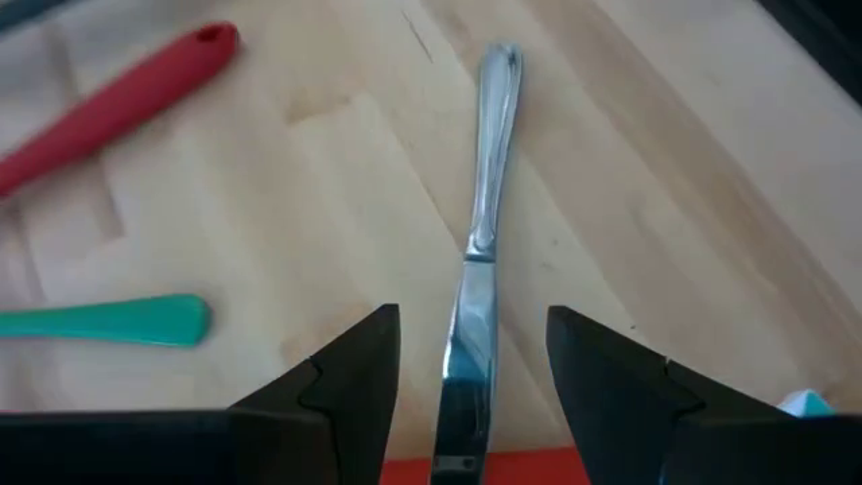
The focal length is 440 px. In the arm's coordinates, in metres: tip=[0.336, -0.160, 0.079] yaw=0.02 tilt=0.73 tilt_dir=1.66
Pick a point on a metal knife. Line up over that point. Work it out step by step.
Metal knife: at (481, 202)
Going straight down, the gripper lands at: (472, 354)
Gap right in the picture ~ 0.006 m
Gap up in the picture ~ 0.066 m
Picture right, in the arm's axes = (cos(yaw), sin(yaw)) = (cos(0.02), sin(0.02)) = (1.000, 0.020)
Picture up, in the arm's axes = (-sin(yaw), cos(yaw)) = (-0.020, 1.000)
Move = gap right * picture right + gap up * picture up = 0.006 * (1.000, 0.020) + 0.066 * (-0.020, 1.000) = (0.005, 0.066) m
Goal = tip + move = (0.336, -0.160) + (0.005, 0.066) = (0.341, -0.094) m
Distance to move = sqrt(0.005**2 + 0.066**2) = 0.066 m
Already lined up (within 0.02 m)? 0.066 >= 0.02, so no
